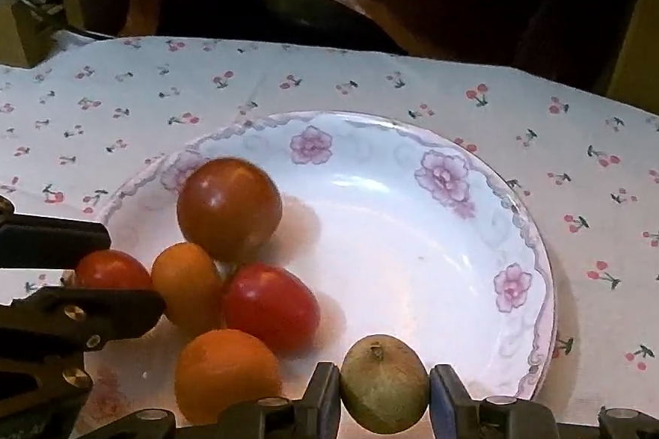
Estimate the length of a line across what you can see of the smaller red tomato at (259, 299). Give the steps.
True size ≈ 3.5 cm
Edges: (228, 282), (316, 332)
Size in pixels = sqrt((316 - 228)^2 + (332 - 282)^2) = 101 px
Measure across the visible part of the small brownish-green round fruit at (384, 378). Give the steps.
True size ≈ 2.6 cm
Edges: (384, 334), (384, 434)
Size in pixels = 434 - 334 = 100 px
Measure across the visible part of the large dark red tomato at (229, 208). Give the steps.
True size ≈ 4.0 cm
Edges: (186, 179), (271, 237)
Size in pixels = sqrt((271 - 186)^2 + (237 - 179)^2) = 103 px
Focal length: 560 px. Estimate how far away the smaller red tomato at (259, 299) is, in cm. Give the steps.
Distance from the camera = focal length * true size / size in pixels = 560 * 3.5 / 101 = 19.4 cm
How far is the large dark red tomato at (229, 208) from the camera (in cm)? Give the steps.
Distance from the camera = focal length * true size / size in pixels = 560 * 4.0 / 103 = 21.7 cm
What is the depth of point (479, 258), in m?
0.214
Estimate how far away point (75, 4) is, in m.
0.358
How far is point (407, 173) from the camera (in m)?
0.240
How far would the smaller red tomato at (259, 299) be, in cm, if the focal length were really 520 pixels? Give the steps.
Distance from the camera = focal length * true size / size in pixels = 520 * 3.5 / 101 = 18.0 cm
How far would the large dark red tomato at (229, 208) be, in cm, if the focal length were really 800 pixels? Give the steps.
Distance from the camera = focal length * true size / size in pixels = 800 * 4.0 / 103 = 31.1 cm
